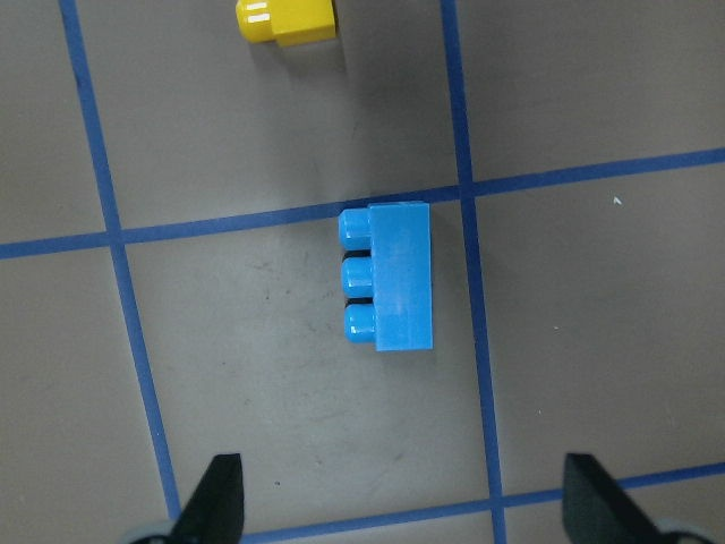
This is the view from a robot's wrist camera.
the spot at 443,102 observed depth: 34.8 centimeters
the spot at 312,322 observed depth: 37.2 centimeters
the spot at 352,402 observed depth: 38.4 centimeters
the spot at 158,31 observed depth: 33.2 centimeters
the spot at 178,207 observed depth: 35.3 centimeters
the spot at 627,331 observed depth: 38.3 centimeters
